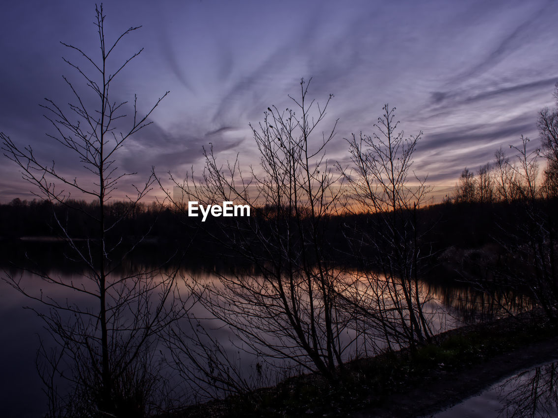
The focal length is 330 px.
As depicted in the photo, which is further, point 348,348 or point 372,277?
point 348,348

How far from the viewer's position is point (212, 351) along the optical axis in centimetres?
483

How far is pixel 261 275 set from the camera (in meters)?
5.61

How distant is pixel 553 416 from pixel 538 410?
0.17 m

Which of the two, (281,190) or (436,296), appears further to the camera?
(436,296)

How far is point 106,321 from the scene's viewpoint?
3.71 metres

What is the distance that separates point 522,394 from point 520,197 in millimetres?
8150

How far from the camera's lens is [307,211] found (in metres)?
5.47

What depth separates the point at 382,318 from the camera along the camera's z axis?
6.66m

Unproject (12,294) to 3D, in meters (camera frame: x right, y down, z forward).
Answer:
(-15.26, 4.90, 18.64)

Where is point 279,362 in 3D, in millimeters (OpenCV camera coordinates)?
(-8, 4336, 9417)

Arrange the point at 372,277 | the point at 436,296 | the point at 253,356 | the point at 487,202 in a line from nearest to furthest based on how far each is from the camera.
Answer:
1. the point at 372,277
2. the point at 253,356
3. the point at 436,296
4. the point at 487,202

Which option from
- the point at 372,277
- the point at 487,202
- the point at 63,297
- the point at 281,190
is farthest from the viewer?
the point at 487,202

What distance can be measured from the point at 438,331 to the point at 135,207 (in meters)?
10.7

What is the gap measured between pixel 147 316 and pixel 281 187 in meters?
2.56

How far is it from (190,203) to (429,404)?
13.9 feet

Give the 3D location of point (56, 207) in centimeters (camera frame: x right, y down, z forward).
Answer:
(-318, -2, 467)

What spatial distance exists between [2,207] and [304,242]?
80.2 m

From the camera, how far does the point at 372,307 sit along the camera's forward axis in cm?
740

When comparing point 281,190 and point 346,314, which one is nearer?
point 281,190

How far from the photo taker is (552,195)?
24.3 m

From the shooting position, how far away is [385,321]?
7.15 meters

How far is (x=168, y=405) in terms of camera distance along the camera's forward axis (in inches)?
243
